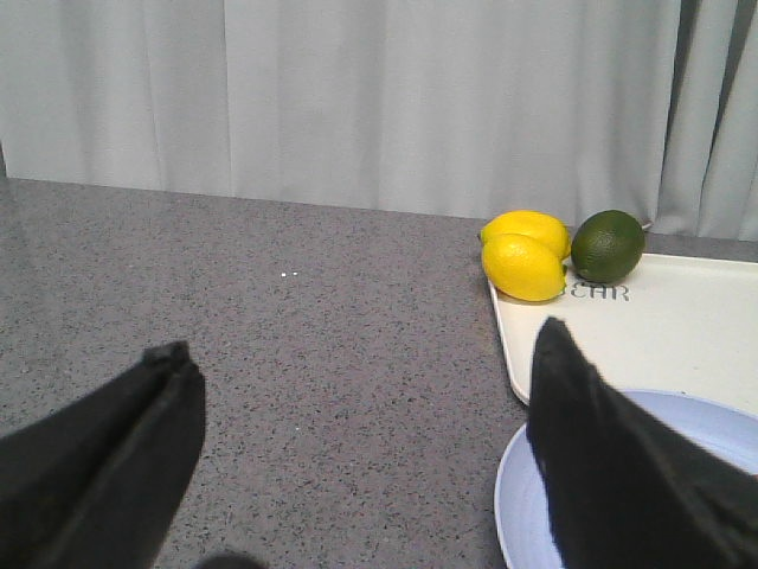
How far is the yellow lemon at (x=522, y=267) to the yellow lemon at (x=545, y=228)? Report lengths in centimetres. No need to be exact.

around 7 cm

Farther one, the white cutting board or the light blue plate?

the white cutting board

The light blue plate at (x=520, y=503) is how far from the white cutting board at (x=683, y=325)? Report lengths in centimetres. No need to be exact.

around 30 cm

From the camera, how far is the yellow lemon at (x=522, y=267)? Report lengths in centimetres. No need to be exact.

around 53 cm

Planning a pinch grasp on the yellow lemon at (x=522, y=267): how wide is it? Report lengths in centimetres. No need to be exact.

around 7 cm

